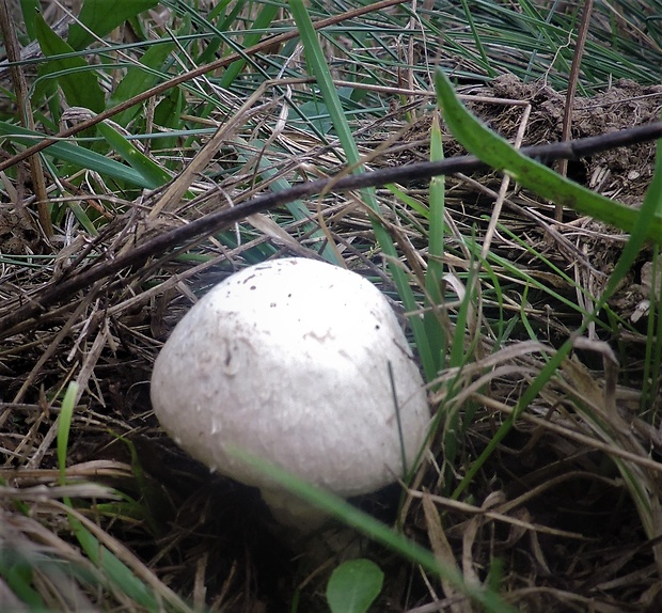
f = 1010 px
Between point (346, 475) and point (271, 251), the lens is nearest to point (346, 475).
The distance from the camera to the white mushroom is 21 centimeters.
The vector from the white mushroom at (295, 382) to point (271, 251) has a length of 8 centimeters.
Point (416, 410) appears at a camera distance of 22 centimeters.
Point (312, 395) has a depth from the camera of 21 centimeters.
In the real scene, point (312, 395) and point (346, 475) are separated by 2 centimeters, point to point.
